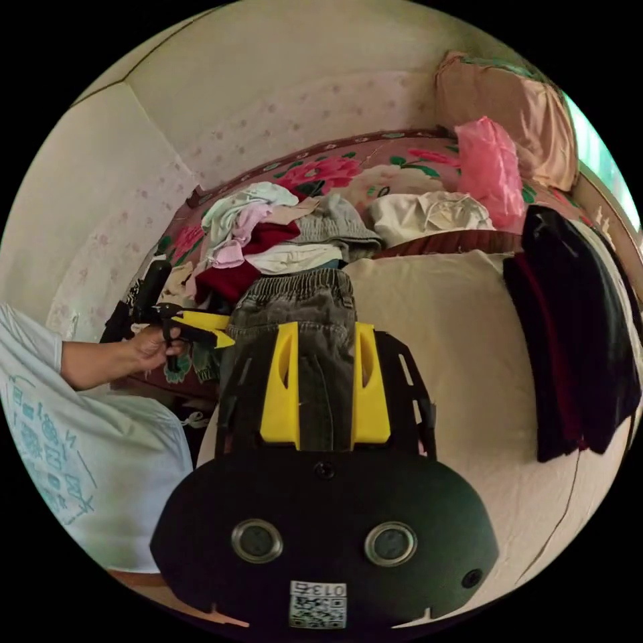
depth of the spot at [222, 237]
A: 85cm
B: 54cm
C: 34cm
D: 135cm
C
If I'm looking through this camera, how far away is the spot at [336, 209]?
A: 38cm
B: 19cm
C: 77cm
D: 153cm
A
At what distance from the camera does the spot at [357, 205] appear?
A: 21cm
B: 58cm
C: 29cm
D: 41cm
B
Would the spot at [447, 432] be farther from the viewpoint than the spot at [259, 386]?
A: Yes
B: No
A
What's the range from the camera to the spot at [394, 315]?
A: 27cm
B: 69cm
C: 43cm
A
